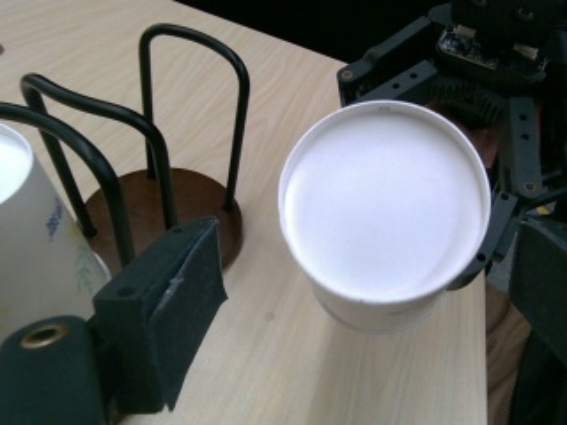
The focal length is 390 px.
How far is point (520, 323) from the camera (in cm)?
37.3
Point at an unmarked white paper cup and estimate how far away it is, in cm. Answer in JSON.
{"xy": [385, 199], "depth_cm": 9.8}
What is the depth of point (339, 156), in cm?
10.2
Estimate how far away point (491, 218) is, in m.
0.142
